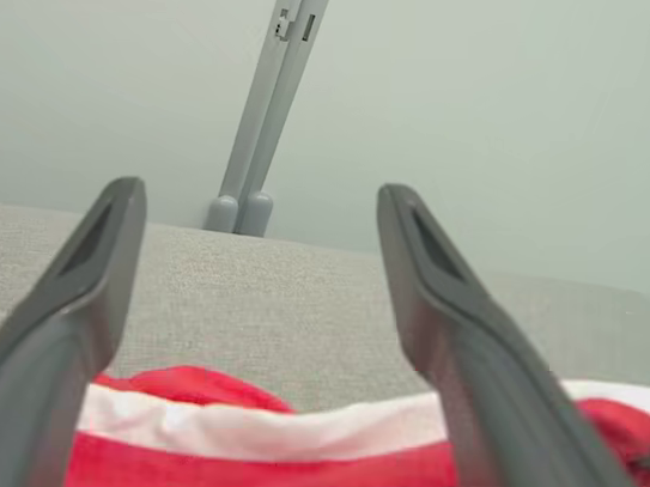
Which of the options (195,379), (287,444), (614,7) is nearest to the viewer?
(287,444)

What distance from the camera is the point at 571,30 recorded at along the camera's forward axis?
810 millimetres

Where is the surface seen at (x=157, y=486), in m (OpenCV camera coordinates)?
(-0.067, 0.097, 0.238)

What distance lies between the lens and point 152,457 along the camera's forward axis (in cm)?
24.3

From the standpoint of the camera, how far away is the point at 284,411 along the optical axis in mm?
308

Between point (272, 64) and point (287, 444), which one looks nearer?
point (287, 444)

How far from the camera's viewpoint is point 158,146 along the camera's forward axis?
68.7 cm

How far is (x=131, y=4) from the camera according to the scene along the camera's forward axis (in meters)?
0.579

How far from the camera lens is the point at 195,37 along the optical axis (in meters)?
0.625

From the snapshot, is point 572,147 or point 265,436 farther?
point 572,147

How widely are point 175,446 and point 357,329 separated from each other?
0.561 feet

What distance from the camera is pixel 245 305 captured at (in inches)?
14.90

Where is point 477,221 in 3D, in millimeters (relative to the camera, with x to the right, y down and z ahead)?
(236, -37, 961)

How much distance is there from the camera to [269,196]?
80.5cm

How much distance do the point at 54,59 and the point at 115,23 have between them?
78 millimetres

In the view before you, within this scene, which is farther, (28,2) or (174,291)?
(28,2)

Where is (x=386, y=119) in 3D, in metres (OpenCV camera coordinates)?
(0.082, -0.169, 0.793)

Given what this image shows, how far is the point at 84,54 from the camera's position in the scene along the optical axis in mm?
593

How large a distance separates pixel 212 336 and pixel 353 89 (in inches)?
19.42

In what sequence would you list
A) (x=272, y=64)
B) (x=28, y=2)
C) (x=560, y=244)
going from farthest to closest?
(x=560, y=244) → (x=272, y=64) → (x=28, y=2)

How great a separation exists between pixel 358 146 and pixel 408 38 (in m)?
0.156

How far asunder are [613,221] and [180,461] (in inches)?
39.24

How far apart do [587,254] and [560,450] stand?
1122 mm
